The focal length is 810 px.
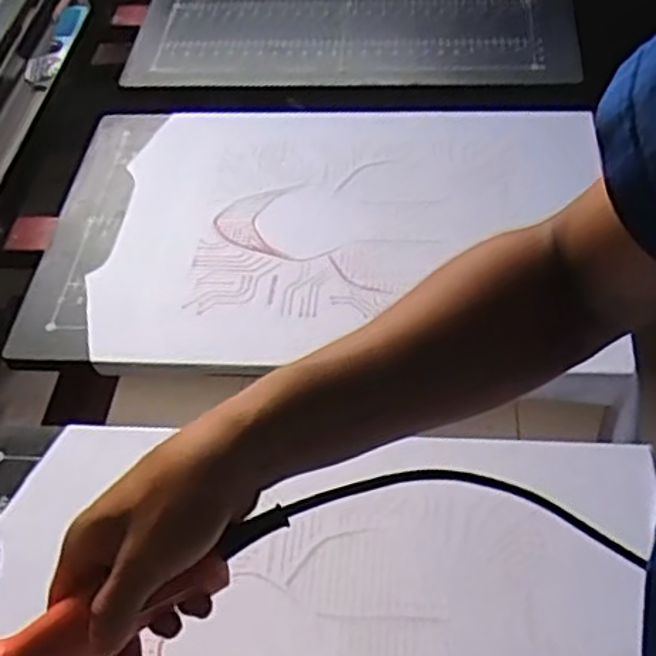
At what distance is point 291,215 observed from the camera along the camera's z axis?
92.5cm

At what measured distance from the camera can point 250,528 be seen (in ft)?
1.372

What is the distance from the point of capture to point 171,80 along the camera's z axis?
1.152 metres

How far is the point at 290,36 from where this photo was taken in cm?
120.8

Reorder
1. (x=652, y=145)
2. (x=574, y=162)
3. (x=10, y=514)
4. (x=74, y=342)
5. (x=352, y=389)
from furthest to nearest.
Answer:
(x=574, y=162)
(x=74, y=342)
(x=10, y=514)
(x=352, y=389)
(x=652, y=145)

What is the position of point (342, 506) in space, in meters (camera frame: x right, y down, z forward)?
(0.012, 0.146, 0.657)

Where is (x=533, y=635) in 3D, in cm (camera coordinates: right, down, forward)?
(14.8, 22.2, 56.7)

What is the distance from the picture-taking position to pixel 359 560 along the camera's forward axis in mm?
630

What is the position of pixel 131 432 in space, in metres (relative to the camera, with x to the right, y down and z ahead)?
(-0.180, 0.096, 0.742)

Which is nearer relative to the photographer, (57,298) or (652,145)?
(652,145)

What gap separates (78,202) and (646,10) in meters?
0.799

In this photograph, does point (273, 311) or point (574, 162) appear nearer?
point (273, 311)

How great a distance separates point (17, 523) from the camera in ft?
2.249

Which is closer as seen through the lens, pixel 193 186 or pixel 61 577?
pixel 61 577

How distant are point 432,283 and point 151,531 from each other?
21.0 cm

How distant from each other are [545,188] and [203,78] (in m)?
0.502

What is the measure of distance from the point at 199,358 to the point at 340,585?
10.76 inches

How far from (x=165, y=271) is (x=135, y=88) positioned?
38.1cm

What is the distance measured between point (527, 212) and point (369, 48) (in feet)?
1.293

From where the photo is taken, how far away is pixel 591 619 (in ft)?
1.846

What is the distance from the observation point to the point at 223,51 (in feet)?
3.873

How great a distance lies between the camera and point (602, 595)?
22.49 inches

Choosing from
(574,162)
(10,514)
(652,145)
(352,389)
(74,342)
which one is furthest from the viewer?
(574,162)
